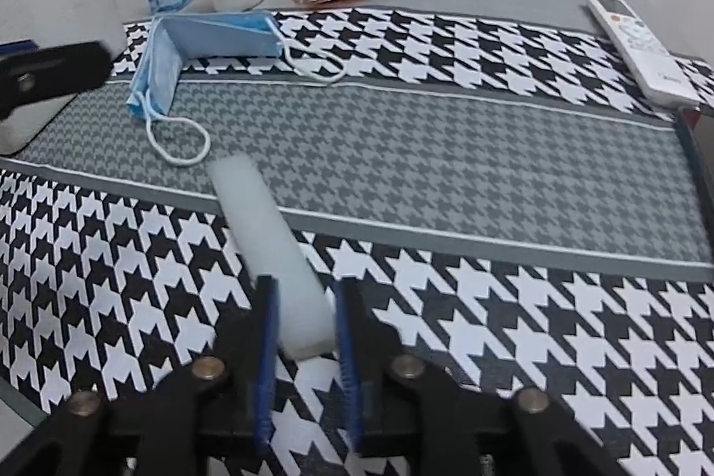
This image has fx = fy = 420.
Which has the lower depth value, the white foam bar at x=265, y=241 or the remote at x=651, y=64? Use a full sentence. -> Of the two, the white foam bar at x=265, y=241 and the remote at x=651, y=64, the one nearest the camera is the white foam bar.
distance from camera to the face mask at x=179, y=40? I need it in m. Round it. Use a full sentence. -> Relative to the camera, the face mask at x=179, y=40 sits at a depth of 0.29 metres.
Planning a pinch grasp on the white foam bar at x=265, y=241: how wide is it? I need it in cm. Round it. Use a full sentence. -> A grasp on the white foam bar at x=265, y=241 requires a jaw opening of about 2 centimetres.
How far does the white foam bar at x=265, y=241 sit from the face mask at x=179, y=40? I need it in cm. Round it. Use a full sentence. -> Taking depth into account, the face mask at x=179, y=40 and the white foam bar at x=265, y=241 are 20 centimetres apart.
